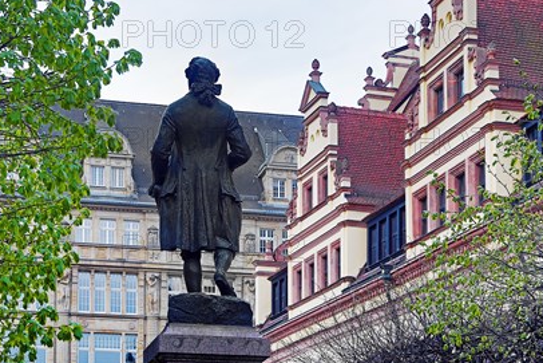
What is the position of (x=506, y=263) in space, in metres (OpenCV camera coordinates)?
(3.11, 1.08, 19.36)

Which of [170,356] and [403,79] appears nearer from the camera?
[170,356]

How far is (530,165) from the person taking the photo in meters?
19.4

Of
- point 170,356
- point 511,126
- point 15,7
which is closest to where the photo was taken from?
point 170,356

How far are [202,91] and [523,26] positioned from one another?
25725 millimetres

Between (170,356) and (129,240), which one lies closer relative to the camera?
(170,356)

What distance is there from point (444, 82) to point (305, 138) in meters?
12.5

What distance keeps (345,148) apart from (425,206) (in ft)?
26.9

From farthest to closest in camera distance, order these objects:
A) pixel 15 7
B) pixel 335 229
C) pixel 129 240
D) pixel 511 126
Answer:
1. pixel 129 240
2. pixel 335 229
3. pixel 511 126
4. pixel 15 7

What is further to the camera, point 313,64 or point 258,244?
point 258,244

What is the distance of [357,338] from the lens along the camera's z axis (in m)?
35.0

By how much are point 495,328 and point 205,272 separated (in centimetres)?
5457

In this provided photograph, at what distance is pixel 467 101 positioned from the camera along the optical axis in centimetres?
3841

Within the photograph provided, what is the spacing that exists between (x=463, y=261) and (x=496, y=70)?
58.6ft

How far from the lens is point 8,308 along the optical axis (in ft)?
60.4

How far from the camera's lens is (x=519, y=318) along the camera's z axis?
1905 cm

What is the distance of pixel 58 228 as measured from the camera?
62.2 feet

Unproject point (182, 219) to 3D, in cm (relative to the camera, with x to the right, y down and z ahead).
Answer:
(-90, 38, 1483)

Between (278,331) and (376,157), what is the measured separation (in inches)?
311

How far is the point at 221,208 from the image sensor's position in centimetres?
1500

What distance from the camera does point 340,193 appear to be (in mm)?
48441

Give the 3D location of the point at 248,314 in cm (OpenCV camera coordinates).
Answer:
(-23, 131, 1438)

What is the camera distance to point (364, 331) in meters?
35.3
